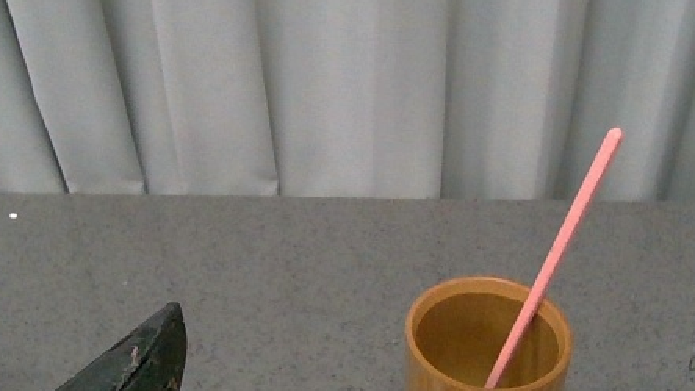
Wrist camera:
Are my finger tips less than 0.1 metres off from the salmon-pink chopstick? Nope.
